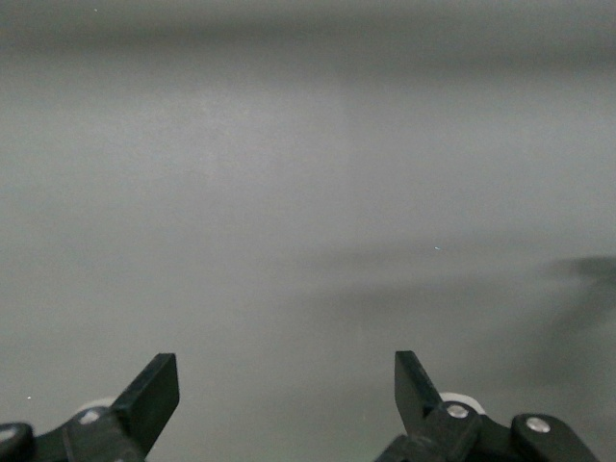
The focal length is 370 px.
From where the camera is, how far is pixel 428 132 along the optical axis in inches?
23.02

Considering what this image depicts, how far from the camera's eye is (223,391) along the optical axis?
2.086ft

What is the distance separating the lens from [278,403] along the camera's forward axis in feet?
2.111

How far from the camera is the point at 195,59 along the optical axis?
21.82 inches

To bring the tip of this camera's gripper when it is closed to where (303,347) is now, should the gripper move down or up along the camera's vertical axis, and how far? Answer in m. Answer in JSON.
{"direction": "down", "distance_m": 0.128}

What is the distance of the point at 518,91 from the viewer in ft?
1.905

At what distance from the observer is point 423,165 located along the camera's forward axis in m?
0.592

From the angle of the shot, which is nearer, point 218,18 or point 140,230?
point 218,18

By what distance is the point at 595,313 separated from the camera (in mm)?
643

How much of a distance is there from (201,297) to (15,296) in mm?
297

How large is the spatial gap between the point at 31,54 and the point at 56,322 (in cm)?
41.4

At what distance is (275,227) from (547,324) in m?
0.497

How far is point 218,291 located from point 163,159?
0.225 meters

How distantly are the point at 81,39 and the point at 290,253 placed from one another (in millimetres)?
443

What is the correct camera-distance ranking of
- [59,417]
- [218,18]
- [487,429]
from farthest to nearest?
[59,417] → [218,18] → [487,429]

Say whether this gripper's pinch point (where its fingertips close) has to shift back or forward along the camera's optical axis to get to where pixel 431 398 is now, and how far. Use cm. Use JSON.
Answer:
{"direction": "back", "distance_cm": 4.9}

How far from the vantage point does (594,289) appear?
2.087 feet

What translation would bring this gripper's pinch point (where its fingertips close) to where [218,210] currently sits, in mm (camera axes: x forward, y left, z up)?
(425, 135, 101)

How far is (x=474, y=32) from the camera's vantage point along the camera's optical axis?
1.852 ft

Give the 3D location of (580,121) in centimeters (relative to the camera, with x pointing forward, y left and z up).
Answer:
(59.2, -43.2, 18.2)

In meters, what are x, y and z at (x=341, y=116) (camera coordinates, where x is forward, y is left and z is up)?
(0.576, -0.047, 0.183)

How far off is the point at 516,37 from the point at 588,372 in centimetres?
58.6

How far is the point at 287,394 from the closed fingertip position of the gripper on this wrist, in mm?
523

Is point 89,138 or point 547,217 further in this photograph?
point 547,217

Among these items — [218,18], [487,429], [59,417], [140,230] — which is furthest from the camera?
[59,417]

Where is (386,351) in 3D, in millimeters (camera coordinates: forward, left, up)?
(637, -129, -199)

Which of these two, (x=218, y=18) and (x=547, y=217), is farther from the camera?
(x=547, y=217)
